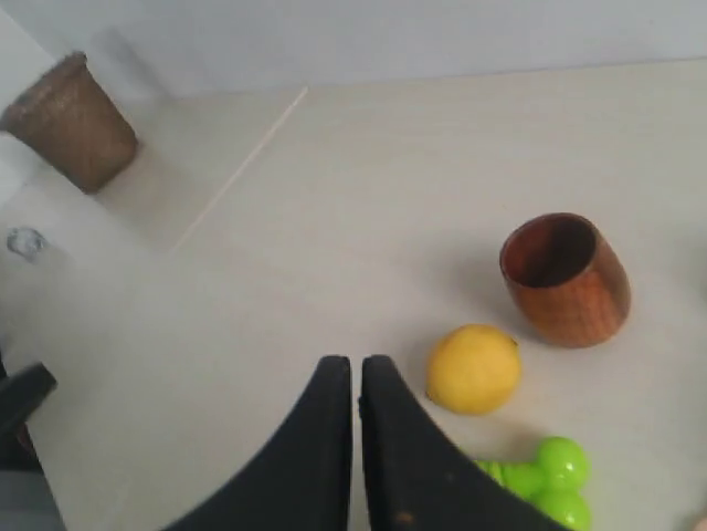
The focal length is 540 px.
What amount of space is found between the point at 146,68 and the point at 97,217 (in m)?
0.38

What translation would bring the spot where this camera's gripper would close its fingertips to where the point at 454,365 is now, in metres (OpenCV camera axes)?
(0.070, 0.051, 0.259)

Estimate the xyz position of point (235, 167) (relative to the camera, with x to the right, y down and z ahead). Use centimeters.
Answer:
(-19.8, -13.1, 93.6)

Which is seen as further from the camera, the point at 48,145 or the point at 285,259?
the point at 48,145

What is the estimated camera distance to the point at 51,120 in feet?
3.38

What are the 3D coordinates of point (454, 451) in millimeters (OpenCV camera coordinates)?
(15, 30, 80)

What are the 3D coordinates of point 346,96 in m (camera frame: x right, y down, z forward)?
(-0.008, -0.242, 0.898)

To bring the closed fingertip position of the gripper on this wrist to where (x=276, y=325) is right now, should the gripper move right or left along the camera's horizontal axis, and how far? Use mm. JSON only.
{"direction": "left", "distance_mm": 84}

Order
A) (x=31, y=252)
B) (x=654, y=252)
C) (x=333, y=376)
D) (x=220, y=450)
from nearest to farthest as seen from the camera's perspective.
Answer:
(x=333, y=376), (x=654, y=252), (x=220, y=450), (x=31, y=252)

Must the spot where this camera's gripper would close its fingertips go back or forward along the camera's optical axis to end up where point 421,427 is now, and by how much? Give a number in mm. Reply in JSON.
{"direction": "back", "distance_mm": 34}

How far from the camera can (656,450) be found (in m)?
0.33

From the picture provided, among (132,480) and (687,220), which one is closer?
(687,220)

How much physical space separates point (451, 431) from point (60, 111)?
3.166 ft

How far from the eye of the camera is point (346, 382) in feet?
0.34

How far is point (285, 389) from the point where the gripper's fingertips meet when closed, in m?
0.42

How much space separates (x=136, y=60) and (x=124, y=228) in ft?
1.53

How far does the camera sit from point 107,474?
1.936 feet

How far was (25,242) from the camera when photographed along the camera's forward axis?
1.12 meters

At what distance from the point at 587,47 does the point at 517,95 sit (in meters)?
0.09

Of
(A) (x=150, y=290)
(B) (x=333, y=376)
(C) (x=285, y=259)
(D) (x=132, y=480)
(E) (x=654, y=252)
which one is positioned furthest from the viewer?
(A) (x=150, y=290)

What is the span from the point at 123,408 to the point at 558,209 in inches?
21.09

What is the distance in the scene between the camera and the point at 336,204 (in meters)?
0.70

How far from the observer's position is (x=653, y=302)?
39.2 centimetres

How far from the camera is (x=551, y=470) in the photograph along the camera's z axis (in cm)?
32.7

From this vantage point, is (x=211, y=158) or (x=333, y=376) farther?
(x=211, y=158)

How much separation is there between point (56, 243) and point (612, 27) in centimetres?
112.2

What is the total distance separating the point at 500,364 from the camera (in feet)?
1.23
